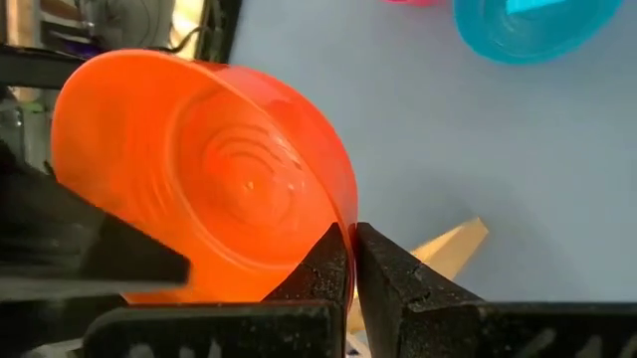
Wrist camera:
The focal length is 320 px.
Between the red bowl at (214, 179) and the spot at pixel (128, 227), the object deeper in the scene is the red bowl at (214, 179).
The estimated depth of the spot at pixel (294, 175) from the camera is 14 centimeters.
Checking the spot at pixel (502, 45) against the spot at pixel (75, 219), the one with less depth is the spot at pixel (75, 219).
